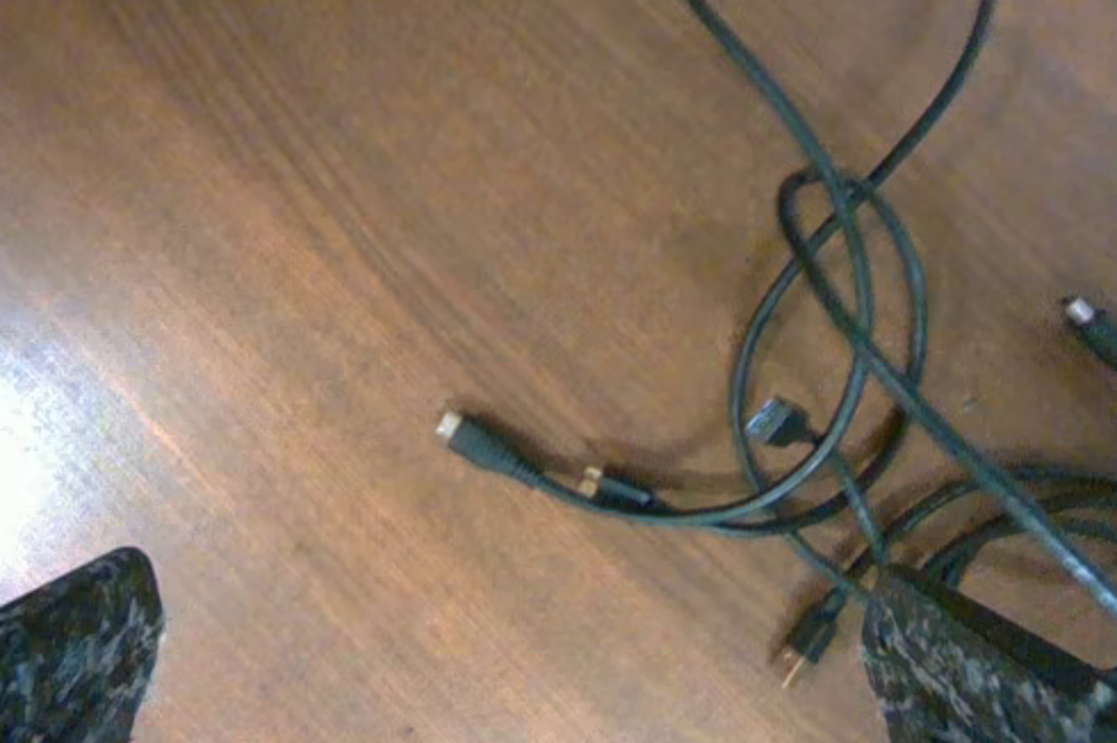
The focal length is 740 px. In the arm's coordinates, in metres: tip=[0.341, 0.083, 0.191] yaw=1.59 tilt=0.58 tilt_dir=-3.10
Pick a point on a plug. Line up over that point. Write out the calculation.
Plug: pixel (1102, 333)
Spot straight below the gripper: (531, 485)
Offset right in the picture ≈ 0.227 m
Offset up in the picture ≈ 0.061 m
Picture right, in the arm's axes = (cos(yaw), sin(yaw)) = (cos(1.59), sin(1.59)) = (-0.019, 1.000)
Picture up, in the arm's axes = (-sin(yaw), cos(yaw)) = (-1.000, -0.019)
Move = offset right × picture right + offset up × picture up = 0.227 × (-0.019, 1.000) + 0.061 × (-1.000, -0.019) = (-0.065, 0.226) m
Target = tip + move = (0.341, 0.083) + (-0.065, 0.226) = (0.276, 0.309) m
Distance to move = √((-0.065)² + 0.226²) = 0.235 m
Lined up already (within 0.02 m)? 0.235 ≥ 0.02, so no
